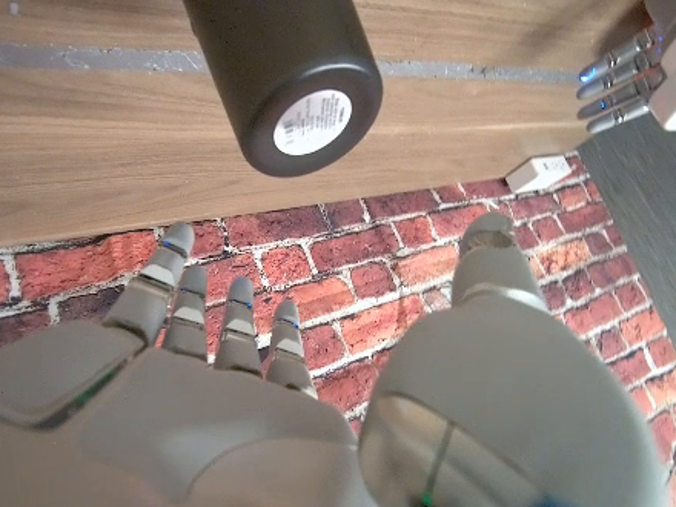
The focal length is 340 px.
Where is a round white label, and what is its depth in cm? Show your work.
Pixel: (315, 112)
Opposite edges: (274, 142), (351, 103)
Apparent size = √((351 - 274)² + (142 - 103)²) = 86 px
Real size ≈ 3.9 cm
Distance from the camera = focal length · real size / apparent size = 340 · 3.9 / 86 = 15.4 cm
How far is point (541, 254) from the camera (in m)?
0.82
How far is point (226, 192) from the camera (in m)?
0.50
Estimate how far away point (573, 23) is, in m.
0.43
